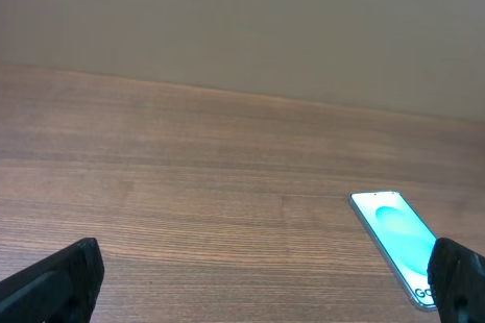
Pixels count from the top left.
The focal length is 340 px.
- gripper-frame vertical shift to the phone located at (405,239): down by 7 inches
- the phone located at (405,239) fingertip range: 12 inches
